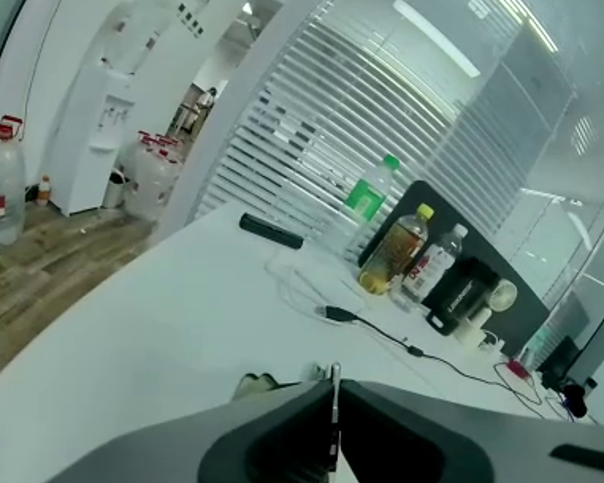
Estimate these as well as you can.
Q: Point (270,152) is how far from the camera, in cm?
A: 49.7
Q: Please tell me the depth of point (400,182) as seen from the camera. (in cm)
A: 52.2
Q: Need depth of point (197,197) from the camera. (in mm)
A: 496
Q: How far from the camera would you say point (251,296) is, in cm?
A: 23.7
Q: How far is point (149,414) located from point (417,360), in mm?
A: 329
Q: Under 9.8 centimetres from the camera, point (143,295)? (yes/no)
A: No
